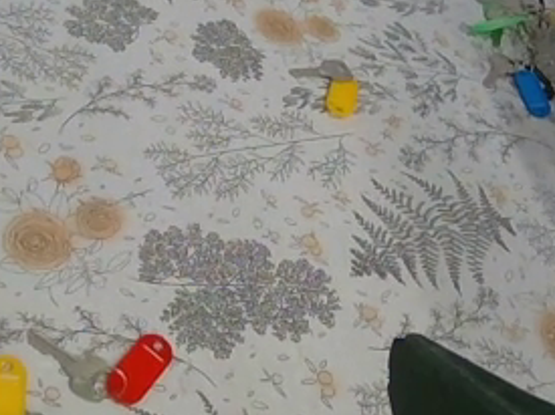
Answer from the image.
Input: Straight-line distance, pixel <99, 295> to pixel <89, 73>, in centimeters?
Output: 16.8 cm.
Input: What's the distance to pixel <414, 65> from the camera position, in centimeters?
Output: 67.1 cm.
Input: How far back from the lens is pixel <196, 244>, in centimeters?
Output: 48.0 cm.
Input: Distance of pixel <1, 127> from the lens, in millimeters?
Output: 469 mm.
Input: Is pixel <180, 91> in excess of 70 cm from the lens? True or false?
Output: False.
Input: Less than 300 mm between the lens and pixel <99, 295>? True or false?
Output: False.
